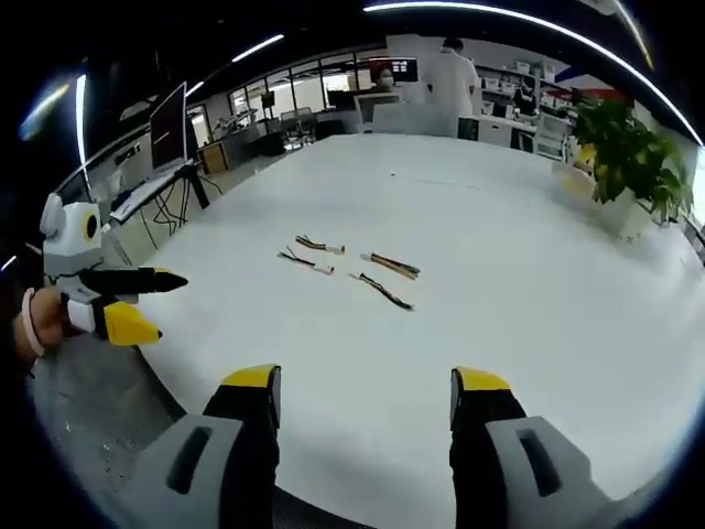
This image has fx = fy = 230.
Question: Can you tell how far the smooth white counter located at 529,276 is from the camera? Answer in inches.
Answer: 10.0 inches.

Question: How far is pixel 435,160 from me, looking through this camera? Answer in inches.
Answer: 24.4 inches.

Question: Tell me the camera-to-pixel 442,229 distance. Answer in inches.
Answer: 13.7 inches.

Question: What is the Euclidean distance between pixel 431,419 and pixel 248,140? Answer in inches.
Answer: 212.1 inches.

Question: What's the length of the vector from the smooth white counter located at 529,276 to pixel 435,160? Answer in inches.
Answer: 19.6 inches.

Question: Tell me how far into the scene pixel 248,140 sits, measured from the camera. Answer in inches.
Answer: 157.4 inches.

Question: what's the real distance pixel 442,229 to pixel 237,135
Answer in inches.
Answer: 199.6 inches.

